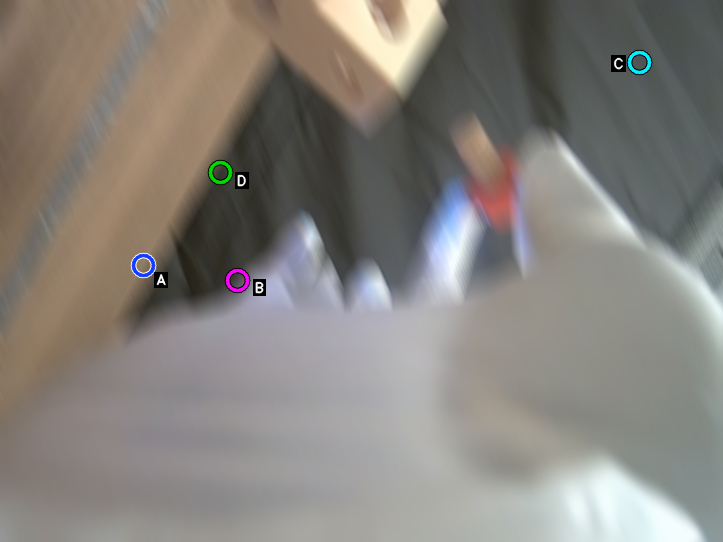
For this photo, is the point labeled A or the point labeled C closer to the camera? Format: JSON {"result": "point labeled A"}
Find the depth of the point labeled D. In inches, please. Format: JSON {"result_in": 19.7}
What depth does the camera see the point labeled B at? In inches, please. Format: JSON {"result_in": 20.9}
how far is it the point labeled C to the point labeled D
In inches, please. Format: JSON {"result_in": 29.1}
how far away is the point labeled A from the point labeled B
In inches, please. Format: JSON {"result_in": 4.8}
